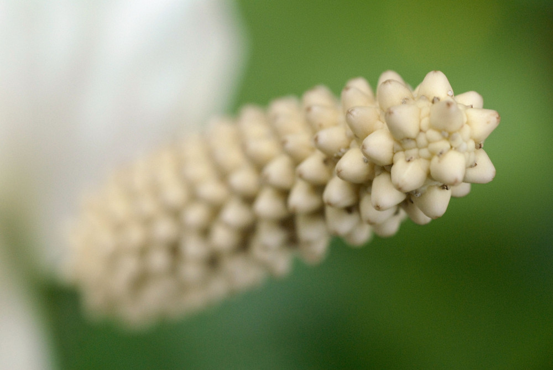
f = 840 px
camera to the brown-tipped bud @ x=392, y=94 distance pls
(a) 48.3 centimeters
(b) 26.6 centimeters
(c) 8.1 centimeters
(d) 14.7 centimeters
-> (c) 8.1 centimeters
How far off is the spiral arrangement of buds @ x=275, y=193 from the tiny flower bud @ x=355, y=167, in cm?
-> 1.8 centimeters
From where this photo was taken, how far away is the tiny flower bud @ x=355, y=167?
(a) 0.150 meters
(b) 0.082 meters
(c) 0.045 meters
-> (b) 0.082 meters
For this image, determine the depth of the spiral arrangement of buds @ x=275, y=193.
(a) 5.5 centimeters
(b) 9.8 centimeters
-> (b) 9.8 centimeters
